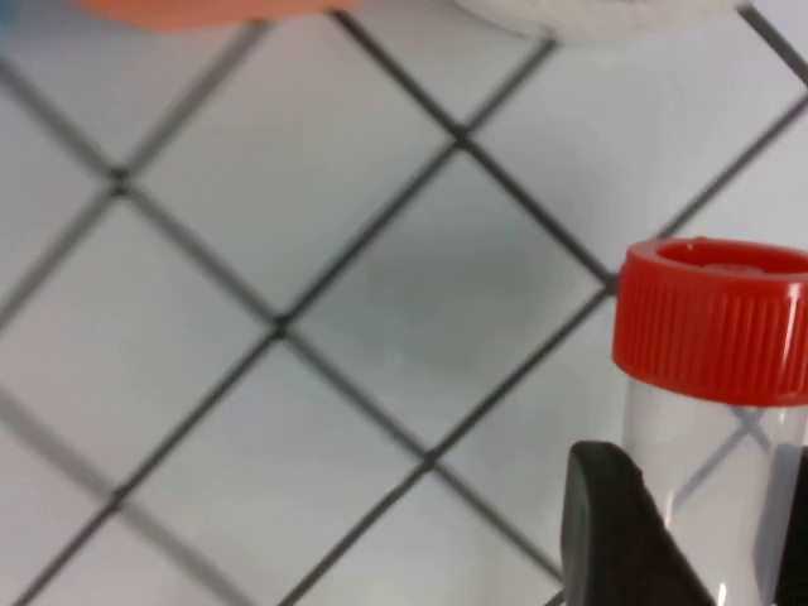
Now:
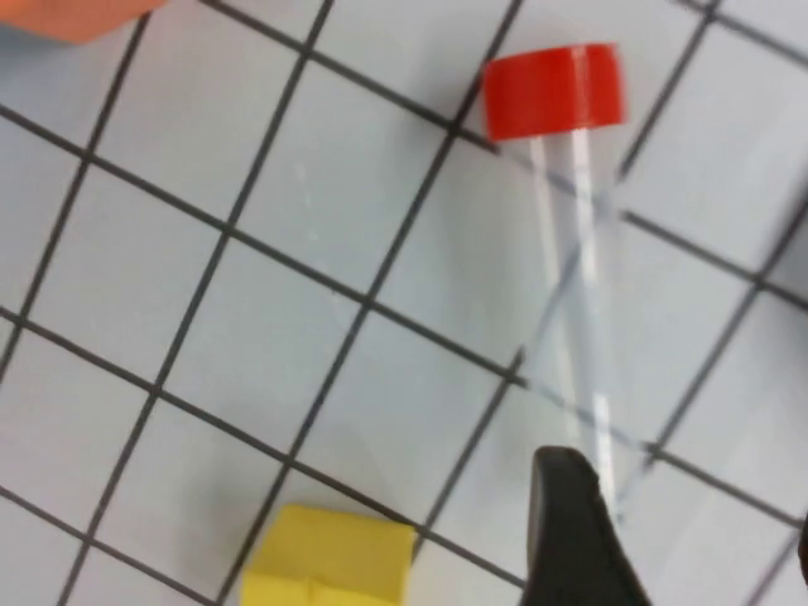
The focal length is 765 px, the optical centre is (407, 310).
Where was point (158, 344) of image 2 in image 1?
[140, 440]
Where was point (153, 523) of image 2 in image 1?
out of view
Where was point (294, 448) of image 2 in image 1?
out of view
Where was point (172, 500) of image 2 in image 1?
out of view
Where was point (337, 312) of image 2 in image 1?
[387, 463]
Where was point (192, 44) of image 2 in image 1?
[298, 76]
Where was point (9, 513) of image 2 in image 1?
out of view
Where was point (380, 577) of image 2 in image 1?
out of view
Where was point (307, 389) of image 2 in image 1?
[320, 544]
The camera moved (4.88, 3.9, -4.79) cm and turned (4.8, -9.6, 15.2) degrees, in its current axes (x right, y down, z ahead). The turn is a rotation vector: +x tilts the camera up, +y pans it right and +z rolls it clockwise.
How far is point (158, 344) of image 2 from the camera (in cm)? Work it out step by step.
Match in image 1: (140, 440)
Lens distortion: small
Without the rotation = (140, 440) rotated by (-4.8, 9.6, -15.2) degrees = (322, 548)
Disparity in y = 548 - 344 = 204 px
Pixels from centre = 548 - 310 = 238 px
Depth = (focal length * move down - pixels from centre * move ahead) / disparity = (765 * 3.9 - 238 * (-4.79)) / 204 = (2983.5 - (-1140.02)) / 204 = 4123.52 / 204 = 20.2 cm
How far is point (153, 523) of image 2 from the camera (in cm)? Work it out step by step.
Match in image 1: out of view, so can't triangulate
Estimated depth ~ 21.0 cm
